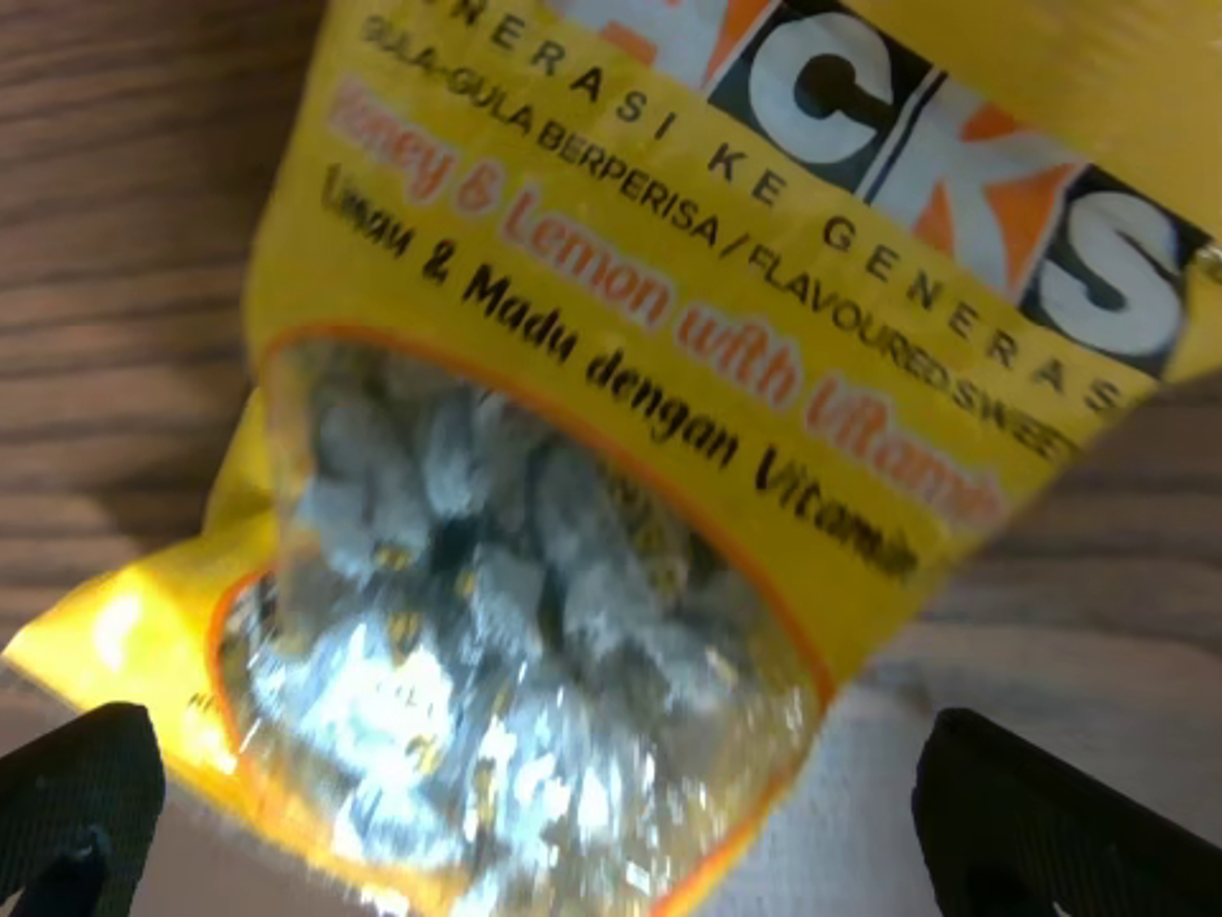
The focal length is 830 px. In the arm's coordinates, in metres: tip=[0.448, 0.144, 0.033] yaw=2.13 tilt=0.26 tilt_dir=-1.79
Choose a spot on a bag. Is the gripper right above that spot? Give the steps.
Bag: at (737, 271)
Spot straight below the gripper: (536, 710)
Offset right in the image ~ 0.020 m
Offset up in the image ~ 0.054 m
Image right, in the arm's axes = (cos(yaw), sin(yaw)) = (cos(2.13), sin(2.13)) = (-0.531, 0.848)
Image up, in the arm's axes = (-sin(yaw), cos(yaw)) = (-0.848, -0.531)
Move = offset right * image right + offset up * image up = 0.020 * (-0.531, 0.848) + 0.054 * (-0.848, -0.531) = (-0.056, -0.012) m
Goal = tip + move = (0.448, 0.144) + (-0.056, -0.012) = (0.392, 0.132) m
Length of the move = sqrt((-0.056)**2 + (-0.012)**2) = 0.057 m
Lined up (within 0.02 m)? 0.057 >= 0.02, so no
